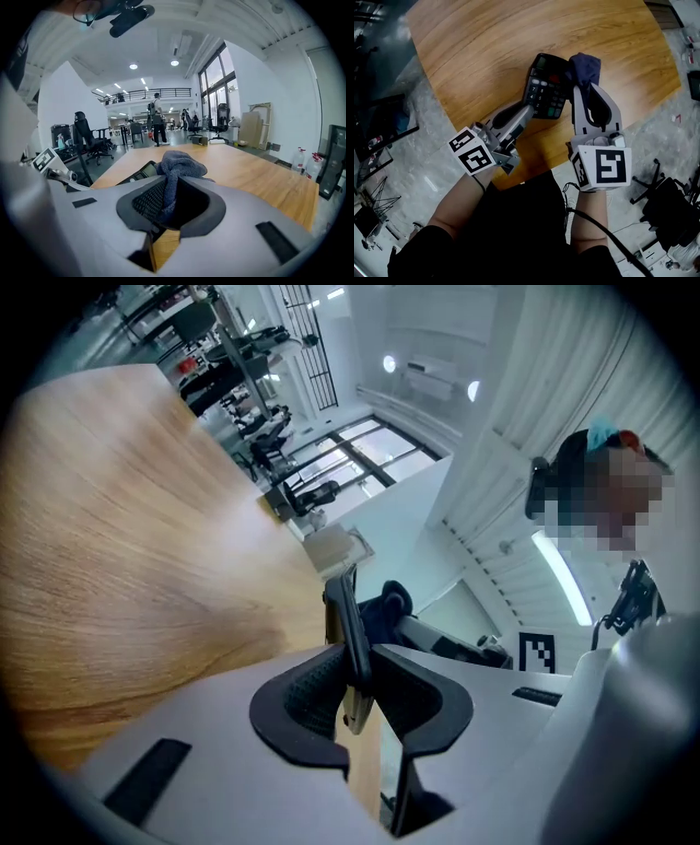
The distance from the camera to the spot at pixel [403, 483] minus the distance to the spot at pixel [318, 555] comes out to 52cm.
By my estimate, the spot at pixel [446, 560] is 281cm from the camera.
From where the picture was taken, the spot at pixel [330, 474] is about 407cm away.
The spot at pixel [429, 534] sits 297cm from the camera.
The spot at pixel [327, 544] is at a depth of 292cm.
